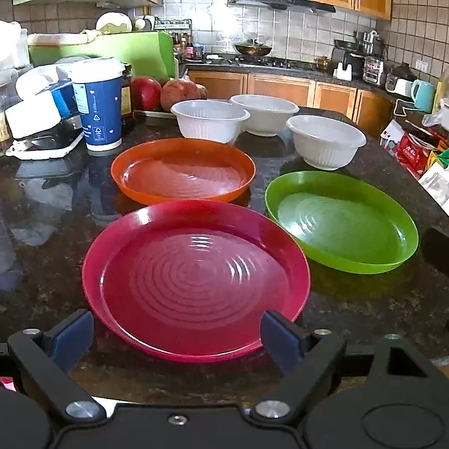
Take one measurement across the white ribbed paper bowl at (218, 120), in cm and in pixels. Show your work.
True size ~ 10.9 cm
Opposite edges: (175, 115), (242, 124)
Size in the image = sqrt((242 - 175)**2 + (124 - 115)**2) = 68 px
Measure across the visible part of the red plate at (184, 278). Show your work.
True size ~ 19.2 cm
Opposite edges: (82, 281), (309, 281)
Size in the image = 309 - 82 = 227 px
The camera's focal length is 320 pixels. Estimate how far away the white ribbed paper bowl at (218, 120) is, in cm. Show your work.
Distance = focal length * true size / size in the image = 320 * 10.9 / 68 = 51.3 cm
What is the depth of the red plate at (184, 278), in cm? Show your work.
Distance = focal length * true size / size in the image = 320 * 19.2 / 227 = 27.1 cm
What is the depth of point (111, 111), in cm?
49.8
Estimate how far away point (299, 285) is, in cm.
26.3
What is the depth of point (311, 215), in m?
0.37
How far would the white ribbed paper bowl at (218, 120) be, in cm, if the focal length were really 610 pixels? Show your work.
Distance = focal length * true size / size in the image = 610 * 10.9 / 68 = 97.8 cm
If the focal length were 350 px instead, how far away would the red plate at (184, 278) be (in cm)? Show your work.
Distance = focal length * true size / size in the image = 350 * 19.2 / 227 = 29.6 cm
